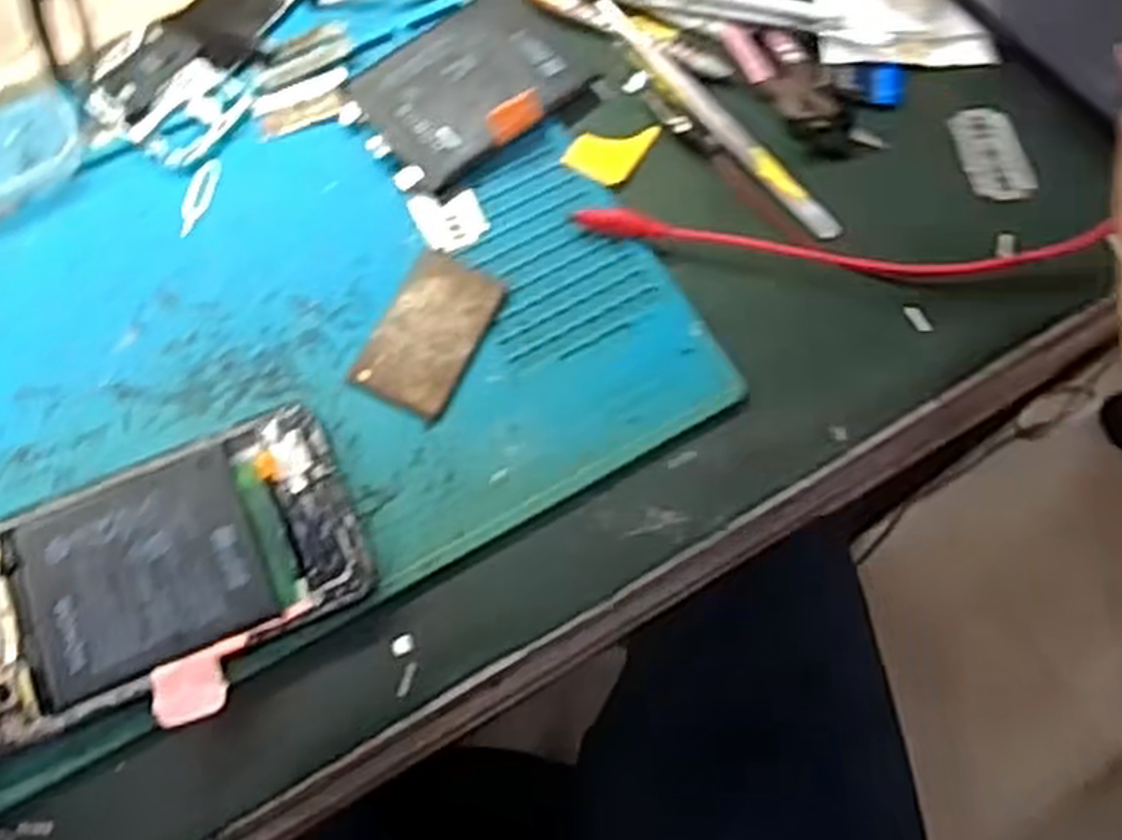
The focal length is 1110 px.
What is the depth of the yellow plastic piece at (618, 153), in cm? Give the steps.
Edges: (562, 154), (659, 143)
Actual size ~ 3.9 cm
Apparent size = sqrt((659 - 562)**2 + (154 - 143)**2) = 98 px
Distance from the camera = focal length * actual size / apparent size = 1110 * 3.9 / 98 = 44.2 cm
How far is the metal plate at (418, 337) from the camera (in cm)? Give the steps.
Edges: (465, 265), (388, 405)
Actual size ~ 5.9 cm
Apparent size = sqrt((465 - 388)**2 + (405 - 265)**2) = 160 px
Distance from the camera = focal length * actual size / apparent size = 1110 * 5.9 / 160 = 40.9 cm
